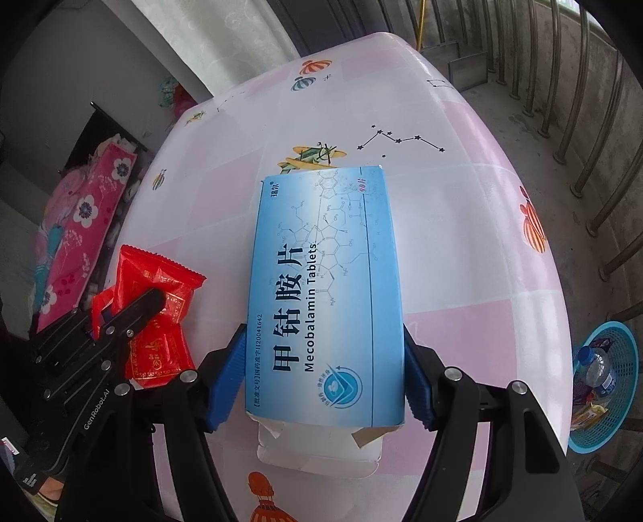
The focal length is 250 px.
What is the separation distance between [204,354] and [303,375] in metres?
0.128

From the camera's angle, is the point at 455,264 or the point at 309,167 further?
the point at 309,167

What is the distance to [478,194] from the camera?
14.0cm

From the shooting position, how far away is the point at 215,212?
0.245 metres

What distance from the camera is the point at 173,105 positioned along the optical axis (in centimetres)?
102.2

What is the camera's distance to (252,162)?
0.844 ft

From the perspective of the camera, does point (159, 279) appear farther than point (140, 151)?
No

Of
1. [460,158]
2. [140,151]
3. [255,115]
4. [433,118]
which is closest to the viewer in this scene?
[460,158]

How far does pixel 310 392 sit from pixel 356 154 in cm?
18.6

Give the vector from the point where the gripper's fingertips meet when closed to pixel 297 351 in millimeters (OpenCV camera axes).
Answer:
(-10, -1, -33)

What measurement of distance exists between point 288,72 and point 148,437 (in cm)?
52.8

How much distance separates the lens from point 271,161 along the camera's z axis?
24.2 centimetres

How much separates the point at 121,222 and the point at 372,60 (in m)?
2.351

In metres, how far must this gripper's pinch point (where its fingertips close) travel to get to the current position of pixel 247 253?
0.105

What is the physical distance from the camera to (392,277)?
10.0cm

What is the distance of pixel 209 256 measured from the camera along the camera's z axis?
0.221m

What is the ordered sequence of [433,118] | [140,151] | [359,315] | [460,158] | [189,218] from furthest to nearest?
[140,151], [189,218], [433,118], [460,158], [359,315]

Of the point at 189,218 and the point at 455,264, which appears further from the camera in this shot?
the point at 189,218

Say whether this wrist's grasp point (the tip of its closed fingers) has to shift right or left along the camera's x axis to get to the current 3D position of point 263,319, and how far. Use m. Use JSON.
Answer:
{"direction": "left", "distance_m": 0.025}

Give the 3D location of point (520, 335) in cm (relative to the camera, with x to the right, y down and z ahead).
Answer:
(11.3, 3.9, 10.0)

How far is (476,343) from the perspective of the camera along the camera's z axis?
0.110m

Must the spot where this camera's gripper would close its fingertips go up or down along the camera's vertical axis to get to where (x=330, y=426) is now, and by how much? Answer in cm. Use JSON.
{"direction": "down", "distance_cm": 2.6}

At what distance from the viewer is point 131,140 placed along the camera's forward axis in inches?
61.10

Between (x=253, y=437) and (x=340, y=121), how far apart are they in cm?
29.4

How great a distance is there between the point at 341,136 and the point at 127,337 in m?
0.239

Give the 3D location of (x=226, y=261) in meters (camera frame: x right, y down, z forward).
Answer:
(-0.081, -0.004, 0.209)

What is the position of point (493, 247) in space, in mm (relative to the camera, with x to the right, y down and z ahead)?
(108, -11, 124)
